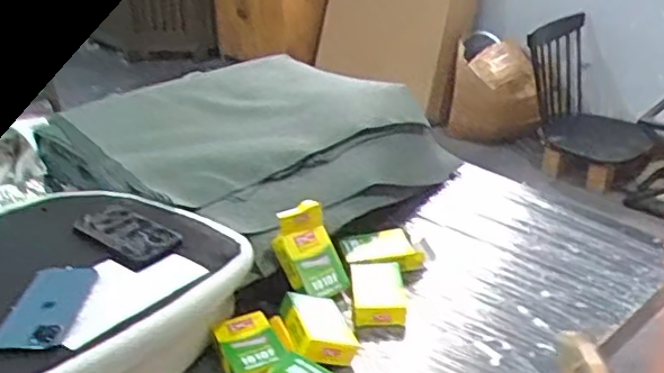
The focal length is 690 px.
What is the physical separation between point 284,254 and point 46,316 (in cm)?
35.2

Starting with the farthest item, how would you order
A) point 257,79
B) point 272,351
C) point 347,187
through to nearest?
point 257,79 > point 347,187 > point 272,351

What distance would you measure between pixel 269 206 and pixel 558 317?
0.474 m

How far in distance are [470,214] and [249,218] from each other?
45.0cm

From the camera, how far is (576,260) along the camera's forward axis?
114.3 centimetres

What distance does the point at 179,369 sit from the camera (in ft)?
3.033

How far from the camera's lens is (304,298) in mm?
996

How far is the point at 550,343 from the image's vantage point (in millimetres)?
967

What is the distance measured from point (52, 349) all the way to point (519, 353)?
60.4 centimetres

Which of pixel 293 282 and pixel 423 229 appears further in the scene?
pixel 423 229

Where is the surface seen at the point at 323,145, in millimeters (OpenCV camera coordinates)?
(-16, -76, 1284)

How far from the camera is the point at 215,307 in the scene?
93.9 cm

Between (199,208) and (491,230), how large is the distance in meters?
0.522

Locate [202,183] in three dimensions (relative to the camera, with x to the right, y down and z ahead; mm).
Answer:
(-221, -5, 1172)

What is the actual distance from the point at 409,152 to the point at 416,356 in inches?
20.65

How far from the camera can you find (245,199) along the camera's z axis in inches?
44.75

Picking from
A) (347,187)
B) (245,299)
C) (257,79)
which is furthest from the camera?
(257,79)

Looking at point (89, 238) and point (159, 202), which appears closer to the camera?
point (89, 238)

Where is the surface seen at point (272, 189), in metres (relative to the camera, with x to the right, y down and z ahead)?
(-0.099, 0.005, 1.153)

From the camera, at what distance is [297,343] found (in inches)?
36.11

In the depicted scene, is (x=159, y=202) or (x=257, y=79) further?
(x=257, y=79)

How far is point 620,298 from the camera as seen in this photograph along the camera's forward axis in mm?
1069

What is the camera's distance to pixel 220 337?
939mm
